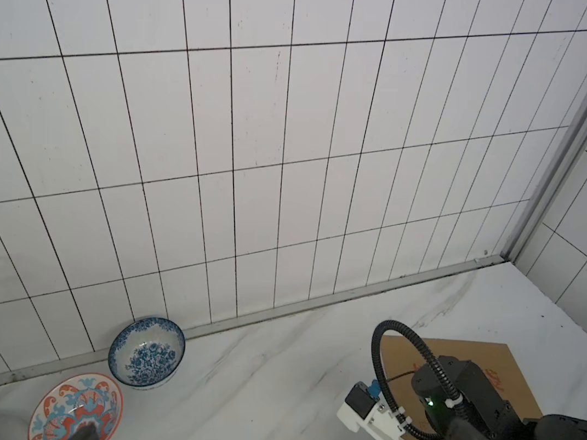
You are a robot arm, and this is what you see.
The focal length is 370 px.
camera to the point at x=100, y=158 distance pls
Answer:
That's 44.6 cm.
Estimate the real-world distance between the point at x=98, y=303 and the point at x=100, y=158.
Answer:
approx 25.0 cm
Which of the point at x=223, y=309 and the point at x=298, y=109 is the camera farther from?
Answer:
That would be the point at x=223, y=309.
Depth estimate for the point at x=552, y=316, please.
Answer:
Its depth is about 78.6 cm.
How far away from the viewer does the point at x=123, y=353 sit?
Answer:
It's 57.1 cm away.
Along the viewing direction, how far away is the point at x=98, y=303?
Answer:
Around 57.3 cm.
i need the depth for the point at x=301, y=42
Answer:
Somewhere near 46.4 cm.
